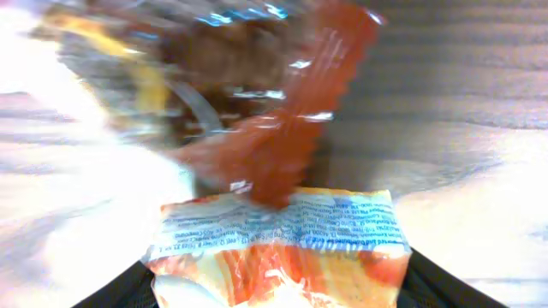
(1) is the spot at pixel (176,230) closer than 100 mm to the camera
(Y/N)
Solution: Y.
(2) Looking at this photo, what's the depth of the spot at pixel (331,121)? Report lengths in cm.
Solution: I'd say 9.6 cm.
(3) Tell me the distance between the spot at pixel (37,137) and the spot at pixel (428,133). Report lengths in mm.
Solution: Around 140 mm, point to point.
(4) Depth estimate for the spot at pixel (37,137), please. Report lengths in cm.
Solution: Estimated at 9.8 cm.
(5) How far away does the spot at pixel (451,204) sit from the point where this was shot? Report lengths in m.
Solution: Estimated at 0.113 m.
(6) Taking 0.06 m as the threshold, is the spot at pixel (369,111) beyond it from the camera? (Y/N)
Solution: Y.
